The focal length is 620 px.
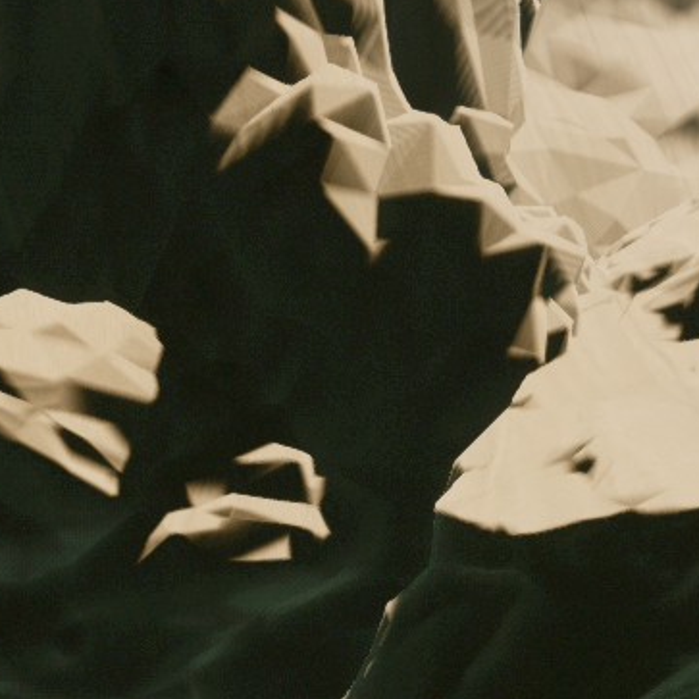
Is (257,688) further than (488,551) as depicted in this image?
Yes

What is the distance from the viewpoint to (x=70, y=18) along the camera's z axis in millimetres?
12836

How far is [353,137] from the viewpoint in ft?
38.2

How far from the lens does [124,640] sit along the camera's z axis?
37.2ft

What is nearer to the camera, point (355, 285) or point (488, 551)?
point (488, 551)

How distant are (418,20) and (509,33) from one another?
350cm

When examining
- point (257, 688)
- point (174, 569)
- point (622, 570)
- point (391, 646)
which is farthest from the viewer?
point (257, 688)

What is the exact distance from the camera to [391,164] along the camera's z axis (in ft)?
39.7

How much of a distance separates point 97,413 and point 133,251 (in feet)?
11.6

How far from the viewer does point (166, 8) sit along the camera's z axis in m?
12.1

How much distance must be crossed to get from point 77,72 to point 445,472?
10.6 metres

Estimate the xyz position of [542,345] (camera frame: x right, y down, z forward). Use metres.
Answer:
(3.70, 0.01, 11.85)

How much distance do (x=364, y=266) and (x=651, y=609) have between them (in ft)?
24.5

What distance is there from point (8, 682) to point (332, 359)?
31.2 feet

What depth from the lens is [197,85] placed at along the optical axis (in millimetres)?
12234

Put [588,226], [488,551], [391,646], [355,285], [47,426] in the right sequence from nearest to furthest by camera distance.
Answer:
[488,551], [391,646], [47,426], [355,285], [588,226]

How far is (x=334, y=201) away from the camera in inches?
452

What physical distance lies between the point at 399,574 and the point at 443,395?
4.18 meters

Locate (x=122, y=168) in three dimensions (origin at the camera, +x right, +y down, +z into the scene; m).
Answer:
(-4.11, -3.15, 12.12)

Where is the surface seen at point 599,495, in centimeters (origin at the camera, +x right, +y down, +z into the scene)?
(280, 166, 661)

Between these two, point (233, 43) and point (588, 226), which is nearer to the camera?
point (233, 43)

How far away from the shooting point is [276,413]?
1208 centimetres

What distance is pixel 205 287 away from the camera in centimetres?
1183
